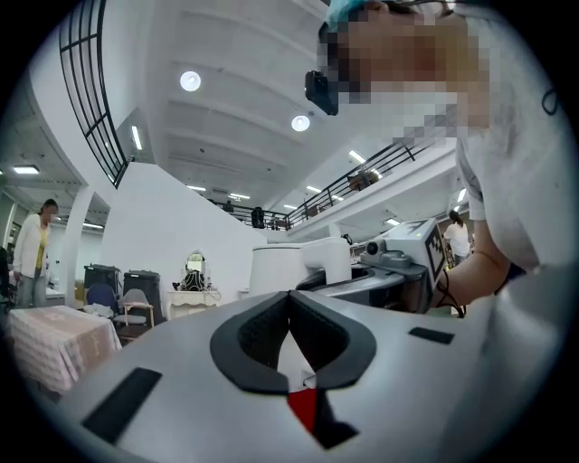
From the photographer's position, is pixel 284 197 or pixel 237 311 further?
pixel 284 197

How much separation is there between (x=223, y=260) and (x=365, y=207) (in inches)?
134.44

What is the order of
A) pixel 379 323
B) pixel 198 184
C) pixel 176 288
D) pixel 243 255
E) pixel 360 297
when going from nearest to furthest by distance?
pixel 379 323 → pixel 360 297 → pixel 176 288 → pixel 243 255 → pixel 198 184

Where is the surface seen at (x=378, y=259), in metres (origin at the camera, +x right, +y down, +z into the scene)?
(0.116, 0.038, 0.155)

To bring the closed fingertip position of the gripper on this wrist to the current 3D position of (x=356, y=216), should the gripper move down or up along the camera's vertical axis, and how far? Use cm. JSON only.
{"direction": "up", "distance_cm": 40.9}

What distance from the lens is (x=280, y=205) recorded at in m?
6.719

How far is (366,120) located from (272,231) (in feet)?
15.754

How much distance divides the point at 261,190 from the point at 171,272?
5.207m

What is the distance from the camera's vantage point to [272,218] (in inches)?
216.68

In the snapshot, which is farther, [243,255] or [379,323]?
[243,255]

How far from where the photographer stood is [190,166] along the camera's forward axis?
4.336 meters

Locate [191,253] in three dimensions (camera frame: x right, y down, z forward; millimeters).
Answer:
(-1881, 462, 2299)

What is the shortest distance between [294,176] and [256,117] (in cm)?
272.9

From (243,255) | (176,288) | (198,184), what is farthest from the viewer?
(198,184)

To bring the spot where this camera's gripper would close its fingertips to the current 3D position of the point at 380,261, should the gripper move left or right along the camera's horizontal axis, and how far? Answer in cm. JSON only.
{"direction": "right", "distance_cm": 10.9}

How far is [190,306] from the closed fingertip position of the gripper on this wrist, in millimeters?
2687

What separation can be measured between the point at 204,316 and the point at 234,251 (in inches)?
120.70

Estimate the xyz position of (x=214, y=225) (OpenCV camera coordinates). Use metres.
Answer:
(-1.601, -0.093, 2.755)

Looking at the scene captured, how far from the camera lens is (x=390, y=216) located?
3.652 meters

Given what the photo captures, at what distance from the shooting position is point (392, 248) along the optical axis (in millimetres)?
145

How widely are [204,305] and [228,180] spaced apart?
5065 millimetres

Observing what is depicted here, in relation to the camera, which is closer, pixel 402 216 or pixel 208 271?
pixel 208 271

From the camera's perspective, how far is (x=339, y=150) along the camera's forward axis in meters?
4.113

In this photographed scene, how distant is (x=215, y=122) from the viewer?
308.1 cm

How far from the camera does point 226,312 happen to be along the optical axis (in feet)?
0.234

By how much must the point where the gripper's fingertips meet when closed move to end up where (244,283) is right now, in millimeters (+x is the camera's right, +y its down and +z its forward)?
(-956, 1111, 2656)

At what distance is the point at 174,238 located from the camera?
2173mm
